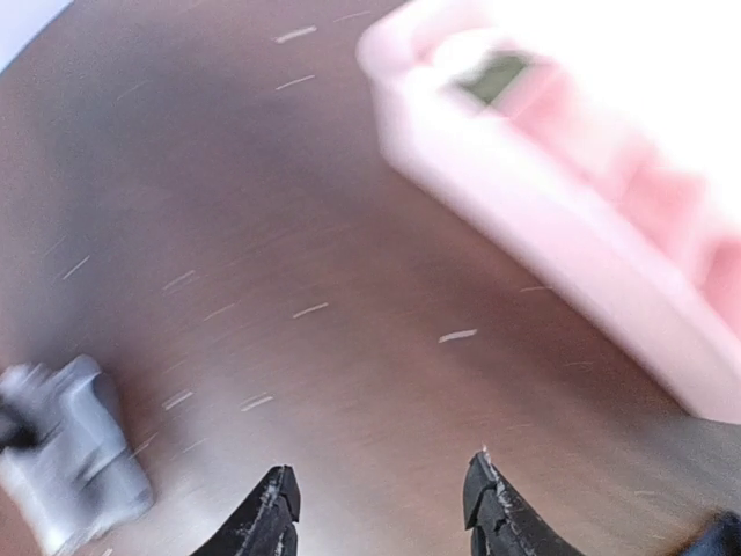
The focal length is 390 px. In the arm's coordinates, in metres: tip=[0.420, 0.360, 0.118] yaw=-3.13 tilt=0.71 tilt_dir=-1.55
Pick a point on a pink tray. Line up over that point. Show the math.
Pink tray: pixel (623, 242)
Where the gripper would land: (385, 440)
Error right in the picture ≈ 0.100 m
Error up in the picture ≈ 0.078 m
Picture right, in the arm's axes = (cos(yaw), sin(yaw)) = (cos(-3.13), sin(-3.13)) = (-1.000, -0.012)
Picture up, in the arm's axes = (-sin(yaw), cos(yaw)) = (0.012, -1.000)
Move = error right × picture right + error up × picture up = 0.100 × (-1.000, -0.012) + 0.078 × (0.012, -1.000) = (-0.099, -0.079) m
New position = tip + move = (0.420, 0.360) + (-0.099, -0.079) = (0.321, 0.281) m
Length of the move = √((-0.099)² + (-0.079)²) = 0.127 m
Lined up before the move (within 0.02 m)? 0.127 ≥ 0.02, so no
